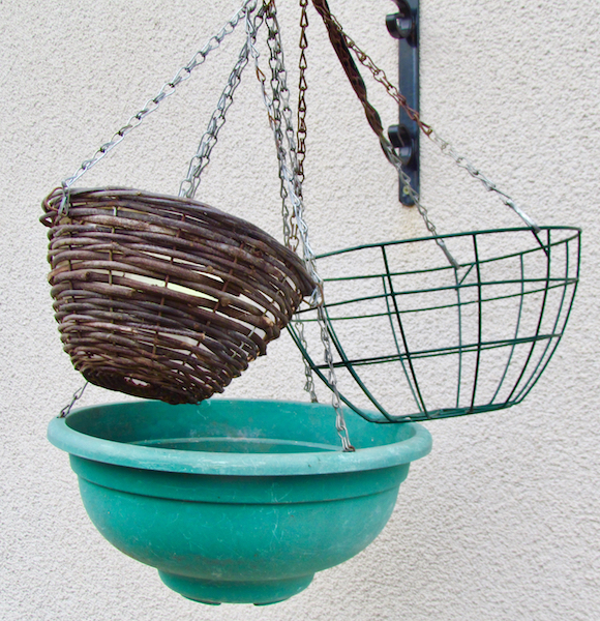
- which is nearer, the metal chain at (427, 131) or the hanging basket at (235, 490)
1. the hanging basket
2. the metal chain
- 1.
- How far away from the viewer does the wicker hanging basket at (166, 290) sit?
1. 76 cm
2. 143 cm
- 1.
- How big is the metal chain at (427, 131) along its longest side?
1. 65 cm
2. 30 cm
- 2.
